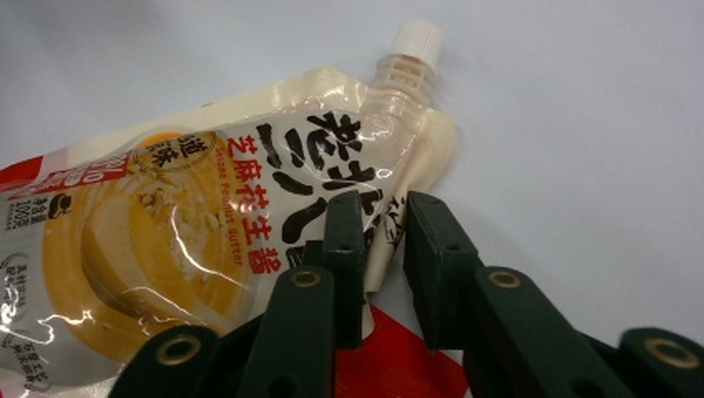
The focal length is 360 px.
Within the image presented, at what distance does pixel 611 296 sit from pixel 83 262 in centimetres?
14.5

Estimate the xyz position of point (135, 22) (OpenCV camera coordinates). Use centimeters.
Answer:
(-9.6, -7.8, 15.9)

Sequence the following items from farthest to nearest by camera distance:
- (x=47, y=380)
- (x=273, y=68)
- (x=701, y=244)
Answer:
(x=273, y=68), (x=701, y=244), (x=47, y=380)

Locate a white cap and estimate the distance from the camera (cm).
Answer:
(415, 38), 12.5 cm

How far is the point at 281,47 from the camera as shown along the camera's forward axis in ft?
0.489

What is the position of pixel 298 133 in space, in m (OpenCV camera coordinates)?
(-0.017, -0.020, 0.113)

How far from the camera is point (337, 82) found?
0.114 meters

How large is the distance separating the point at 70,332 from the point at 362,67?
12.4 cm

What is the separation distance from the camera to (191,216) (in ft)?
0.317

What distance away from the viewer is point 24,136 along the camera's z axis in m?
0.137

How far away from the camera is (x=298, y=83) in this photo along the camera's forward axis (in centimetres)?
12.2

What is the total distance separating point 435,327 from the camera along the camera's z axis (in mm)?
74

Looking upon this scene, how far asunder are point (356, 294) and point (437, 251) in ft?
0.060

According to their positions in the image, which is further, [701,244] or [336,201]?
[701,244]

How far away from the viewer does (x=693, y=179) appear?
0.118m

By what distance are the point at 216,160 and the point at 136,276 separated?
3.9 centimetres

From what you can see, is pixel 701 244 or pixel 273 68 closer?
pixel 701 244

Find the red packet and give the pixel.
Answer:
(391,355)

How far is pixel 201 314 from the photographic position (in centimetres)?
8.8
